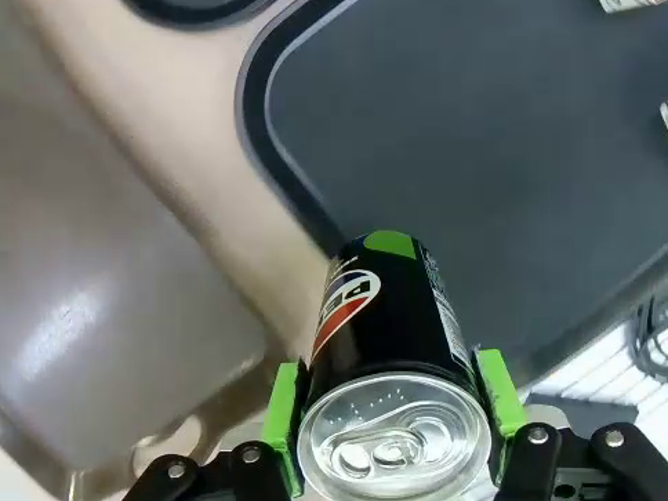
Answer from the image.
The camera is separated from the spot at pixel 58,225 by 29.1 cm.
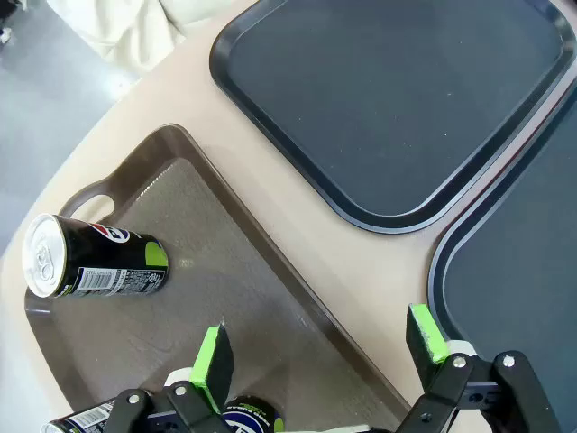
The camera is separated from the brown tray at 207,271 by 25.8 cm.
